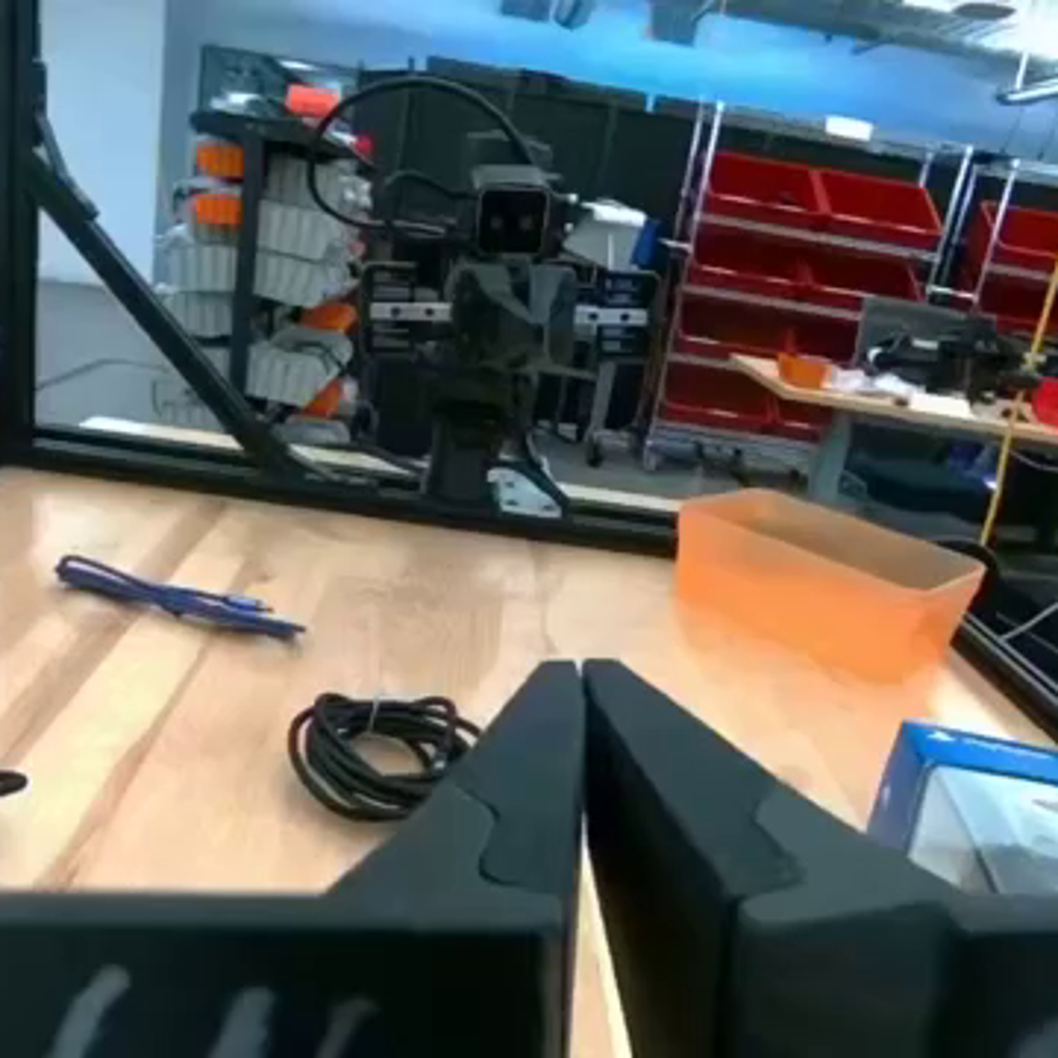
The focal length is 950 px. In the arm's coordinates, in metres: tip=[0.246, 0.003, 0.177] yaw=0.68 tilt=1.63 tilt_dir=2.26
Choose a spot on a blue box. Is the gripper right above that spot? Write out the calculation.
Blue box: pixel (1050, 821)
Going straight down, the gripper lands: below the image
Gap right in the image ≈ 0.216 m
Gap up in the image ≈ 0.198 m
Image right, in the arm's axes = (cos(yaw), sin(yaw)) = (cos(0.68), sin(0.68)) = (0.778, 0.629)
Image up, in the arm's axes = (-sin(yaw), cos(yaw)) = (-0.629, 0.778)
Move = gap right · image right + gap up · image up = 0.216 · (0.778, 0.629) + 0.198 · (-0.629, 0.778) = (0.044, 0.290) m
Target = tip + move = (0.246, 0.003) + (0.044, 0.290) = (0.290, 0.293) m
Length of the move = √(0.044² + 0.290²) = 0.293 m
Lined up (within 0.02 m)? 0.293 ≥ 0.02, so no
